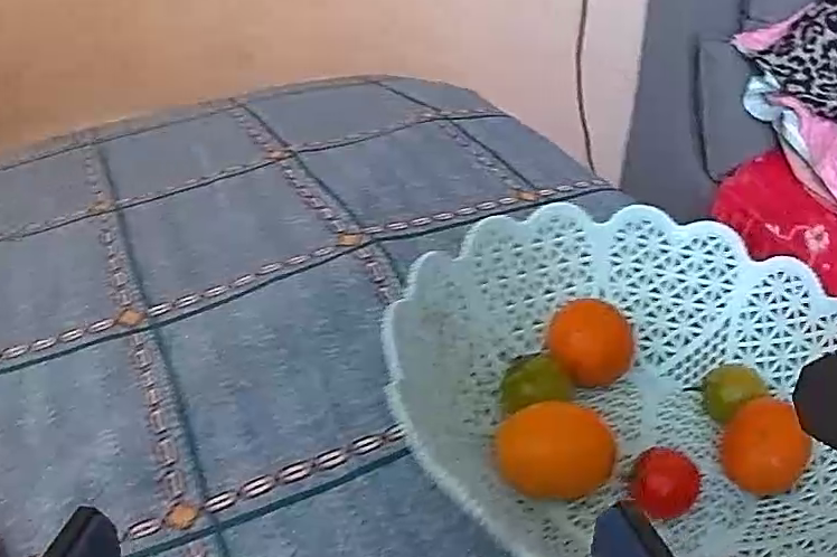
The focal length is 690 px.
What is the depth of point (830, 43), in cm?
112.2
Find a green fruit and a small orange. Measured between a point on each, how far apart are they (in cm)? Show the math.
Green fruit: pixel (533, 377), depth ≈ 26.1 cm
Small orange: pixel (589, 337), depth ≈ 27.2 cm
Offset across the image ≈ 3.1 cm
Depth offset = 27.2 − 26.1 = 1.1 cm
Total distance = √(offset across the image² + depth offset²) = √(3.1² + 1.1²) = 3.3 cm
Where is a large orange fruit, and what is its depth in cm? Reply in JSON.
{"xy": [763, 437], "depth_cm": 22.7}
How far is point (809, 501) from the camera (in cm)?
22.2
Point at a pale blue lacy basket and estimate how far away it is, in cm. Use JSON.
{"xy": [701, 307], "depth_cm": 29.9}
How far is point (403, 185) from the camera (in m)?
0.427
